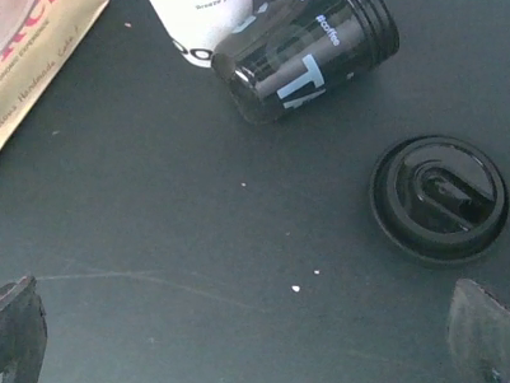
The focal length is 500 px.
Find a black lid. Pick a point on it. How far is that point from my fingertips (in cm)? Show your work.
Where the fingertips would meet: at (245, 308), depth ≈ 9.6 cm
Black lid: at (436, 200), depth ≈ 30.9 cm
Forward = object depth - fingertip depth = 30.9 - 9.6 = 21.3 cm
Right of the fingertips ≈ 12.5 cm
Down from the fingertips ≈ 0.7 cm
Straight-line distance = sqrt(forward^2 + right^2 + down^2) = sqrt(21.3^2 + 12.5^2 + 0.7^2) = 24.7 cm
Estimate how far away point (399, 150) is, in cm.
33.7
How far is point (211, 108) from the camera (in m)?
0.385
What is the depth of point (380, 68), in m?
0.383
